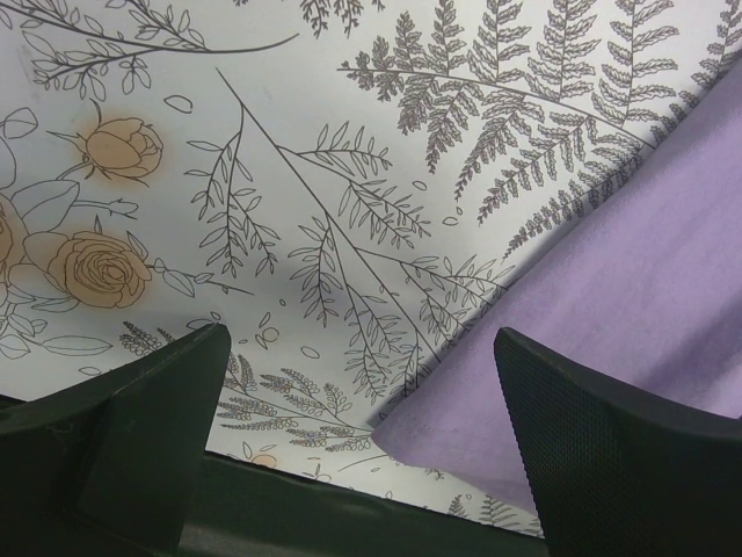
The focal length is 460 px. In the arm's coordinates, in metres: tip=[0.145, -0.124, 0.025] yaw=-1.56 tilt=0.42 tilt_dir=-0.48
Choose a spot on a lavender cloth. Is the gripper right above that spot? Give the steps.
Lavender cloth: pixel (634, 296)
Going straight down, the gripper lands at: (350, 315)
Error right in the picture ≈ 0.114 m
Error up in the picture ≈ -0.003 m
Picture right, in the arm's axes = (cos(yaw), sin(yaw)) = (cos(-1.56), sin(-1.56)) = (0.011, -1.000)
Picture up, in the arm's axes = (-sin(yaw), cos(yaw)) = (1.000, 0.011)
Move = error right * picture right + error up * picture up = 0.114 * (0.011, -1.000) + (-0.003) * (1.000, 0.011) = (-0.002, -0.114) m
Target = tip + move = (0.145, -0.124) + (-0.002, -0.114) = (0.143, -0.238) m
Length of the move = sqrt((-0.002)^2 + (-0.114)^2) = 0.114 m
Lined up (within 0.02 m)? 0.114 >= 0.02, so no
